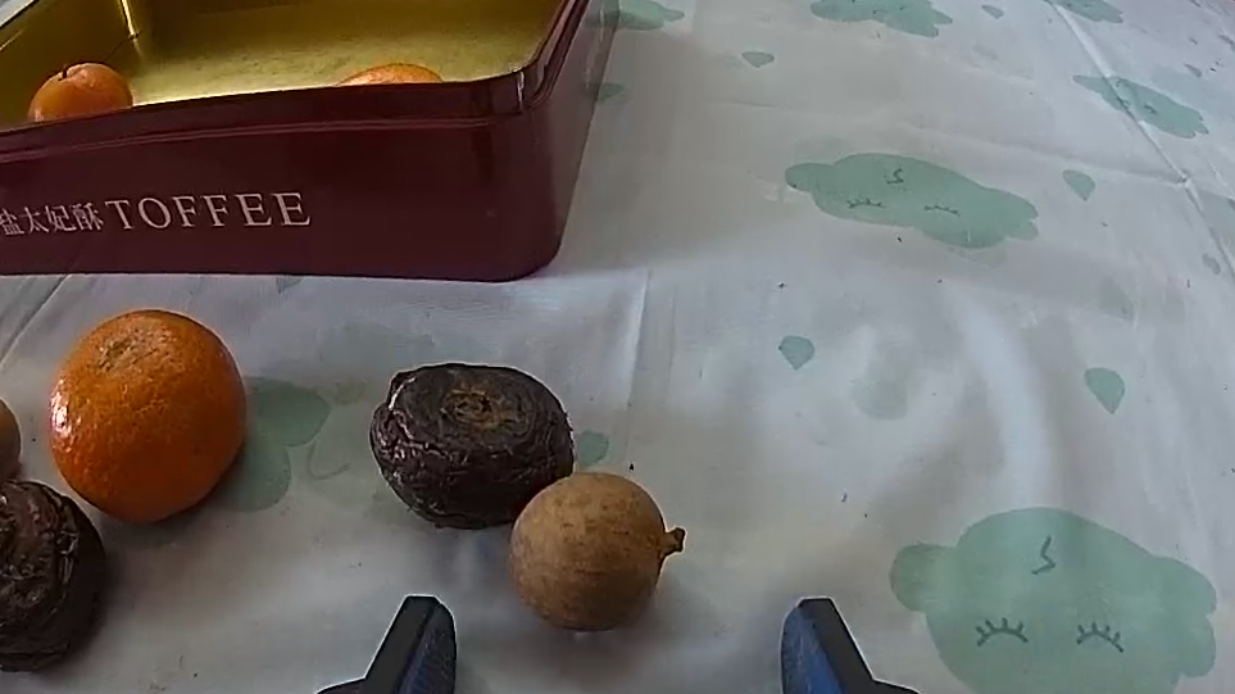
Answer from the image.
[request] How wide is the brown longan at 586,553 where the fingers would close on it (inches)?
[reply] Roughly 0.9 inches.
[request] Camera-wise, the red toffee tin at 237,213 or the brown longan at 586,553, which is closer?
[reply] The brown longan.
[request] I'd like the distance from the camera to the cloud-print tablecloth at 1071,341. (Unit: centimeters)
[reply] Roughly 17.1 centimeters.
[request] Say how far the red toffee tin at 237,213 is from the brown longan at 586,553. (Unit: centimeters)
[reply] Roughly 12.4 centimeters.
